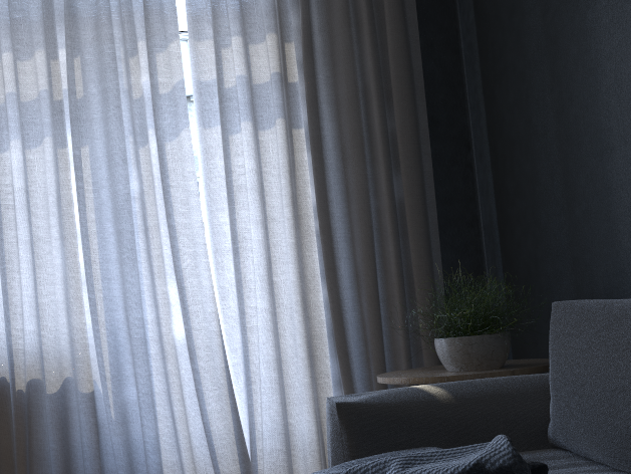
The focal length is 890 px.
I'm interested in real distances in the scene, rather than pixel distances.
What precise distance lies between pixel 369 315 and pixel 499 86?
102 centimetres

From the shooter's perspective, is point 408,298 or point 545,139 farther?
point 408,298

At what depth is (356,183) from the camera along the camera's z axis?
3.58 metres

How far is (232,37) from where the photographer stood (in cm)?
363

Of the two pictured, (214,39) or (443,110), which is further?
(443,110)

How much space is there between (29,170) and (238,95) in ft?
2.87

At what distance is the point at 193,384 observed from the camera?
11.3 ft

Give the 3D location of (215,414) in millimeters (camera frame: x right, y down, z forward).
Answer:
(-385, 679, 3370)

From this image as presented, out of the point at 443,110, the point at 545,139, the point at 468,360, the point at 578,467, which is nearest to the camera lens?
the point at 578,467

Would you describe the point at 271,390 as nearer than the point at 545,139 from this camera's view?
No

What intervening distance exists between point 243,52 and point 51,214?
1.00 m

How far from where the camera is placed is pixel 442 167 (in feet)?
12.7

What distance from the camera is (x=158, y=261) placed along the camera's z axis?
11.2 feet

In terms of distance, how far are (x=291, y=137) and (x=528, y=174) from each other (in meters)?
0.93

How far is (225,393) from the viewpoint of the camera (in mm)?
3423

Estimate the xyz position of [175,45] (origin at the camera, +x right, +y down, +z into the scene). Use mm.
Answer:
(-566, -767, 3595)

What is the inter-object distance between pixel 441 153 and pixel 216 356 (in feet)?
4.30

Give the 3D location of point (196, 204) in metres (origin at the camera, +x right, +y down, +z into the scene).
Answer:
(-0.47, -0.13, 3.52)

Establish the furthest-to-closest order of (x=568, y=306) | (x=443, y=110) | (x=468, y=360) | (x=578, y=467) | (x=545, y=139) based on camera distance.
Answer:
(x=443, y=110)
(x=545, y=139)
(x=468, y=360)
(x=568, y=306)
(x=578, y=467)

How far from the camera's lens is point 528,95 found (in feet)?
10.6

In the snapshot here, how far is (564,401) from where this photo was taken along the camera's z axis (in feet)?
6.90

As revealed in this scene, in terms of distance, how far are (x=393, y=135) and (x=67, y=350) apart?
157cm

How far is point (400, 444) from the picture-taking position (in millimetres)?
2335
